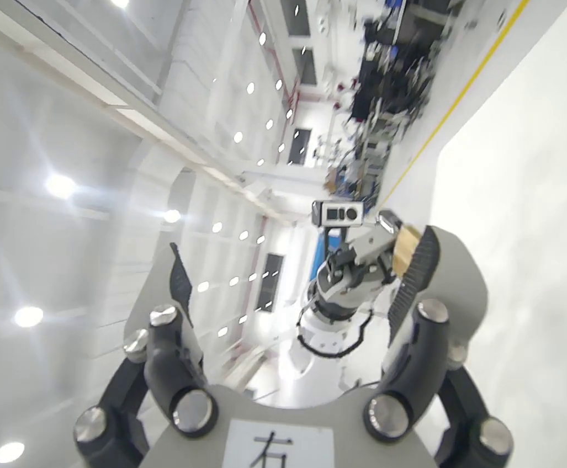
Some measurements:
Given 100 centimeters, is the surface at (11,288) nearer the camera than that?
No
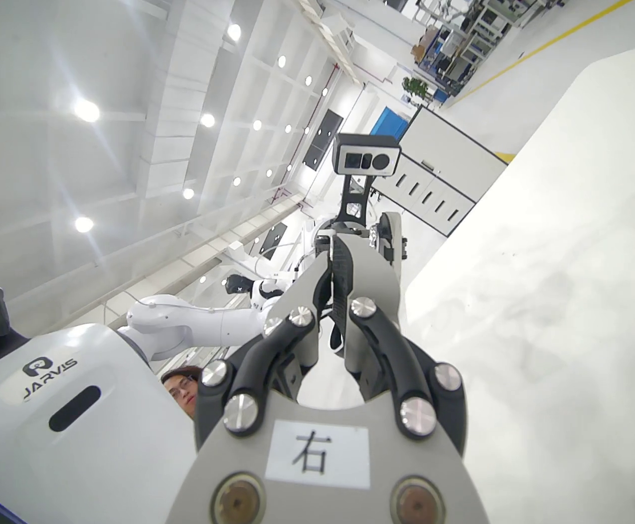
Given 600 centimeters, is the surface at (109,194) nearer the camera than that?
Yes
